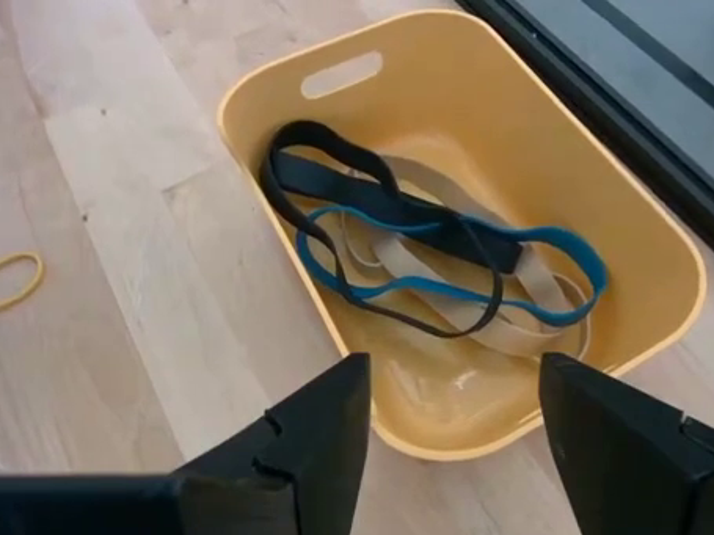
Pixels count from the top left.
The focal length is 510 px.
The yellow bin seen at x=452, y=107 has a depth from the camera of 29.6 cm.
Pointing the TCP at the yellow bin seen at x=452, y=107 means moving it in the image up.
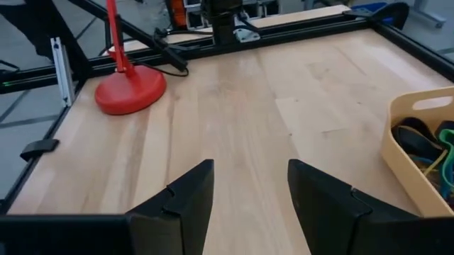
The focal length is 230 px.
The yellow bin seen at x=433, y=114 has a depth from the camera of 28.6 cm.
